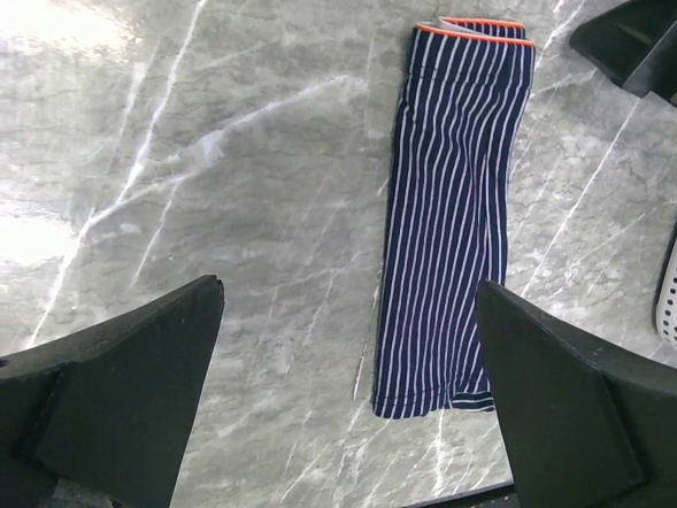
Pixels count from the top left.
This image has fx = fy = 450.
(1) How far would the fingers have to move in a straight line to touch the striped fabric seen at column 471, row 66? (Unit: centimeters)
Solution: About 16.9 cm
